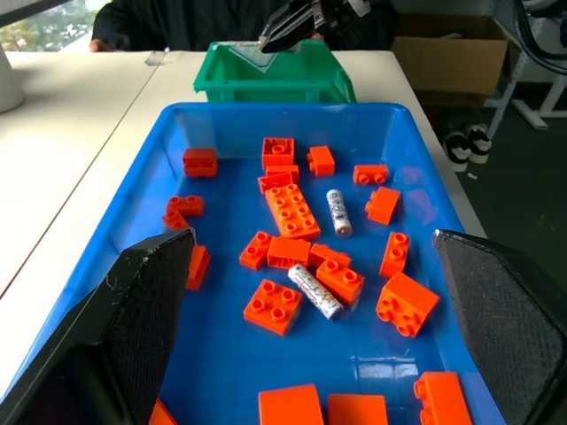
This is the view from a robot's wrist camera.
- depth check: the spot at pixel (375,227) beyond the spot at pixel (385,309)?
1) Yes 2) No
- 1) Yes
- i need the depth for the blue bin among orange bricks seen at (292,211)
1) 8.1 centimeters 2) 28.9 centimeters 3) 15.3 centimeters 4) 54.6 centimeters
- 2) 28.9 centimeters
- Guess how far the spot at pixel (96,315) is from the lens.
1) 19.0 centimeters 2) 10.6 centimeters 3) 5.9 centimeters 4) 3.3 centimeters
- 3) 5.9 centimeters
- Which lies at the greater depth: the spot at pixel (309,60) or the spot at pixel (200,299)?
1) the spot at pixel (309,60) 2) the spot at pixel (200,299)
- 1) the spot at pixel (309,60)
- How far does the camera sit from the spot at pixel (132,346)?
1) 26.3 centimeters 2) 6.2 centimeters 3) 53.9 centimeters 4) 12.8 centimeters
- 2) 6.2 centimeters
